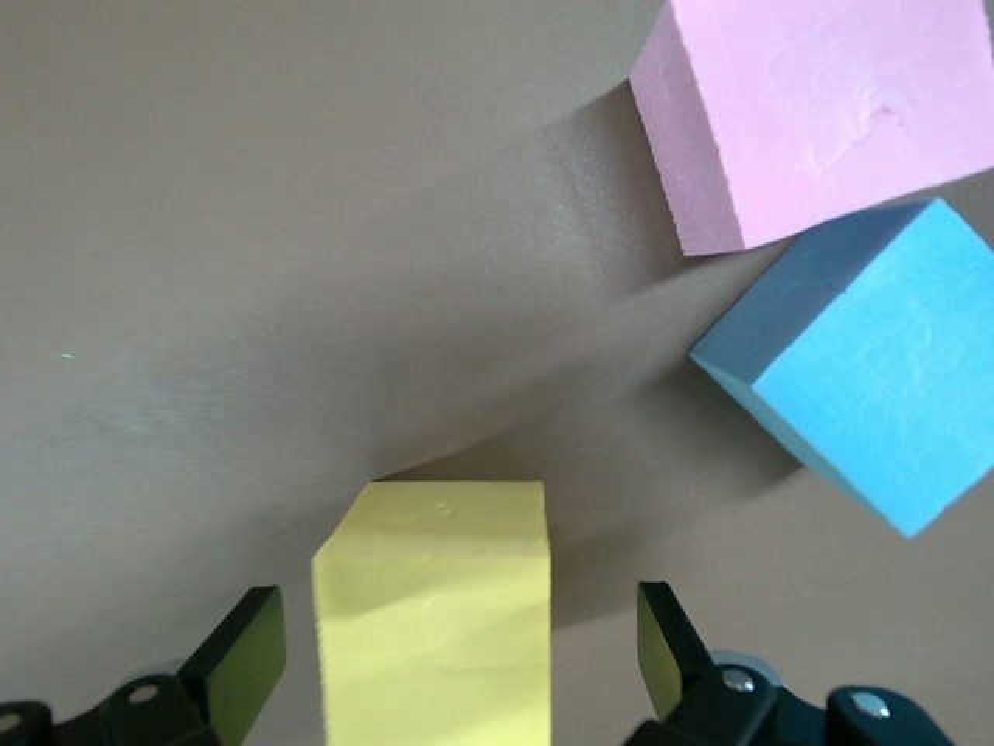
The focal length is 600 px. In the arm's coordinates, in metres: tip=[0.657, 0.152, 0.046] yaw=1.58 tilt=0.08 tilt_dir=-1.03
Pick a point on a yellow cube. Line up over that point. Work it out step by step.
Yellow cube: pixel (432, 571)
Going straight down, the gripper lands at: (461, 594)
Gap right in the image ≈ -0.006 m
Gap up in the image ≈ 0.012 m
Image right, in the arm's axes = (cos(yaw), sin(yaw)) = (cos(1.58), sin(1.58)) = (-0.009, 1.000)
Image up, in the arm's axes = (-sin(yaw), cos(yaw)) = (-1.000, -0.009)
Move = gap right · image right + gap up · image up = -0.006 · (-0.009, 1.000) + 0.012 · (-1.000, -0.009) = (-0.012, -0.006) m
New position = tip + move = (0.657, 0.152) + (-0.012, -0.006) = (0.645, 0.146) m
Distance to move = √((-0.012)² + (-0.006)²) = 0.013 m
Lined up before moving (within 0.02 m)? 0.013 < 0.02, so yes
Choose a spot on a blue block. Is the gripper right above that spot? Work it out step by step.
Blue block: pixel (858, 348)
Going straight down, the gripper lands at: (461, 594)
Gap right in the image ≈ 0.099 m
Gap up in the image ≈ 0.067 m
Image right, in the arm's axes = (cos(yaw), sin(yaw)) = (cos(1.58), sin(1.58)) = (-0.009, 1.000)
Image up, in the arm's axes = (-sin(yaw), cos(yaw)) = (-1.000, -0.009)
Move = gap right · image right + gap up · image up = 0.099 · (-0.009, 1.000) + 0.067 · (-1.000, -0.009) = (-0.068, 0.098) m
New position = tip + move = (0.657, 0.152) + (-0.068, 0.098) = (0.589, 0.250) m
Distance to move = √((-0.068)² + 0.098²) = 0.119 m
Lined up (within 0.02 m)? 0.119 ≥ 0.02, so no
